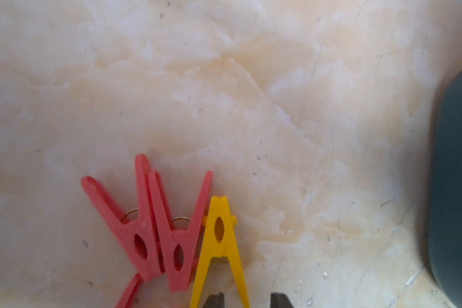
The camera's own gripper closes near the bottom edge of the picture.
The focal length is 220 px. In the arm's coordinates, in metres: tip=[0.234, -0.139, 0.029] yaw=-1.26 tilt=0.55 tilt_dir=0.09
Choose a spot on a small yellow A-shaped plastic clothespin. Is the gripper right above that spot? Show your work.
Small yellow A-shaped plastic clothespin: at (221, 246)
Where the gripper would land: (241, 289)
Offset right in the image: about -0.010 m
Offset up in the image: about 0.021 m
Image right, in the arm's axes = (cos(yaw), sin(yaw)) = (cos(-1.26), sin(-1.26)) = (0.306, -0.952)
Image up, in the arm's axes = (-sin(yaw), cos(yaw)) = (0.952, 0.306)
Move = offset right * image right + offset up * image up = -0.010 * (0.306, -0.952) + 0.021 * (0.952, 0.306) = (0.017, 0.016) m
Goal = tip + move = (0.234, -0.139) + (0.017, 0.016) = (0.251, -0.123) m
Length of the move = sqrt(0.017^2 + 0.016^2) = 0.023 m
Lined up (within 0.02 m)? 0.023 >= 0.02, so no
